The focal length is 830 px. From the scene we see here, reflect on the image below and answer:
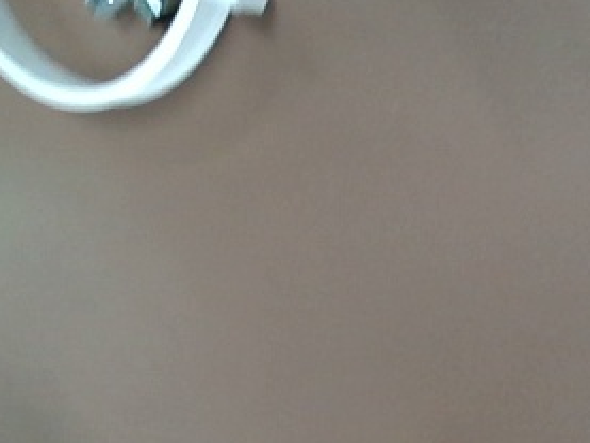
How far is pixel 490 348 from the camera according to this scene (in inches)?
13.90

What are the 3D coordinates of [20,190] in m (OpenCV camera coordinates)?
(-0.150, -0.016, 0.474)

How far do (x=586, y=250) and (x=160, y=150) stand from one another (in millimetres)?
211

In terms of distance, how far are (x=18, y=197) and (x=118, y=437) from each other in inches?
5.80

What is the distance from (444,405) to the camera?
0.371m

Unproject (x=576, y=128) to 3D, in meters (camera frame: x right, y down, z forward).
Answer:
(0.109, -0.036, 0.316)

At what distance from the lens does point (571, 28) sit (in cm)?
31.0

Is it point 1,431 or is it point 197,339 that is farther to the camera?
point 1,431

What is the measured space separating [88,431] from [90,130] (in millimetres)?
179

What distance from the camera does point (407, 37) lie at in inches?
13.52

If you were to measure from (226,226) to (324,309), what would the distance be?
6.4cm

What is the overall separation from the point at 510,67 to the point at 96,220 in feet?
0.769

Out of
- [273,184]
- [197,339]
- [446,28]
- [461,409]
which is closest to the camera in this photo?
[446,28]

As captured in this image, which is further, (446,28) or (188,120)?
(188,120)

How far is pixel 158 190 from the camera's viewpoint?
425 millimetres

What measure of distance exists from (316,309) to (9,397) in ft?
0.770

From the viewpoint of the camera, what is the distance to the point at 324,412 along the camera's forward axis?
404 millimetres

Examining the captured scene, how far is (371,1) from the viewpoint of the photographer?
1.142 ft

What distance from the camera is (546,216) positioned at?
329 mm

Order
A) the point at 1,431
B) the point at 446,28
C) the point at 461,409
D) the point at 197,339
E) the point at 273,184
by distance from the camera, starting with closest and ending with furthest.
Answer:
the point at 446,28 < the point at 461,409 < the point at 273,184 < the point at 197,339 < the point at 1,431

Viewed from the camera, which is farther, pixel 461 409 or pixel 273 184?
pixel 273 184

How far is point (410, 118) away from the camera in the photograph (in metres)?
0.350

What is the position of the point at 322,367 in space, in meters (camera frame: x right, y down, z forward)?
(0.014, 0.071, 0.399)
